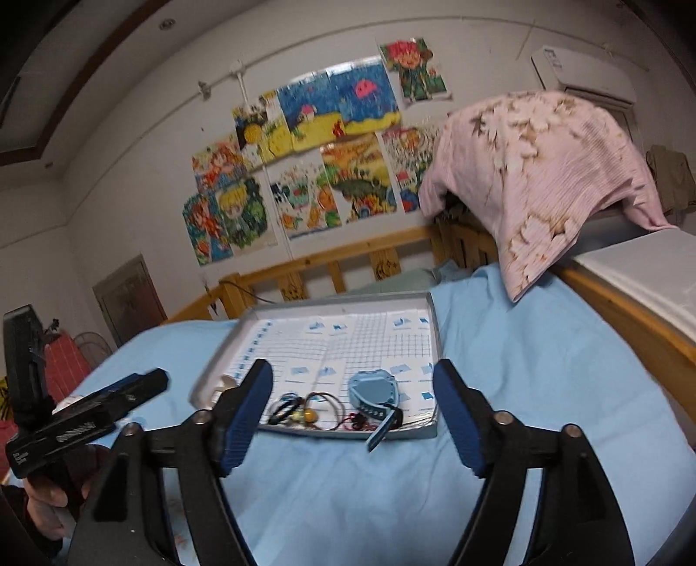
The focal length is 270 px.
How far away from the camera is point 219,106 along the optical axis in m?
0.989

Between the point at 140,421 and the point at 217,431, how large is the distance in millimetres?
430

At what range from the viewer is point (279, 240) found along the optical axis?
47.92 inches

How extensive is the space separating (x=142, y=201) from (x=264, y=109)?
3.099 feet

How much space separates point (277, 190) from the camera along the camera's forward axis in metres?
1.132

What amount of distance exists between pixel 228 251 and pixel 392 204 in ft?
2.756

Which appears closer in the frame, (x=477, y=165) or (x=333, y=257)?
(x=477, y=165)

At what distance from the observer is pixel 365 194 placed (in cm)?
110.3

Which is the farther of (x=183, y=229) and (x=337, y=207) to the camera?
(x=183, y=229)

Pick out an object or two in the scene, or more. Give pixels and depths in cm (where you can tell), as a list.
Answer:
- pink quilt (535, 166): 31.2 cm
- blue watch (374, 394): 26.7 cm
- red cord (357, 422)
- white ledge (644, 274)

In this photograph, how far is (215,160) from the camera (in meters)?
1.099

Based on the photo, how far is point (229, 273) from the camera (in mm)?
1308

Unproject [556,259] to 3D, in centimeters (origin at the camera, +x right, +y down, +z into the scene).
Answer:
(30.1, -5.1, 30.5)

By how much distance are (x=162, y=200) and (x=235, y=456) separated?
164.5 centimetres

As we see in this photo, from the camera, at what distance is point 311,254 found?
1.206 meters

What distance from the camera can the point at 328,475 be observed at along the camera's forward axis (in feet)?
0.746

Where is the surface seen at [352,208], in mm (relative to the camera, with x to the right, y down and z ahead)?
(10, -375, 1132)

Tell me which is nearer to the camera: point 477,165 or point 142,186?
point 477,165
